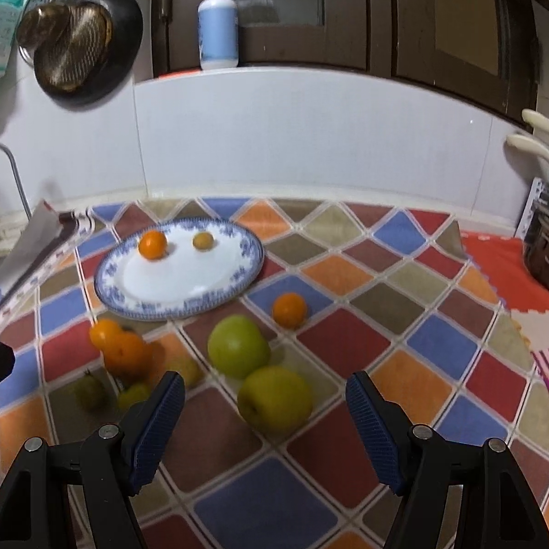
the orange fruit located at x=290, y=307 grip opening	3.2 cm.
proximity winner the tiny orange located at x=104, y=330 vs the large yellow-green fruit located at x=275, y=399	The large yellow-green fruit.
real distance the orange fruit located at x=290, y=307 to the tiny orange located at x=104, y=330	17.2 cm.
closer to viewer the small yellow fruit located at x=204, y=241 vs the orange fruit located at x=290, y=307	The orange fruit.
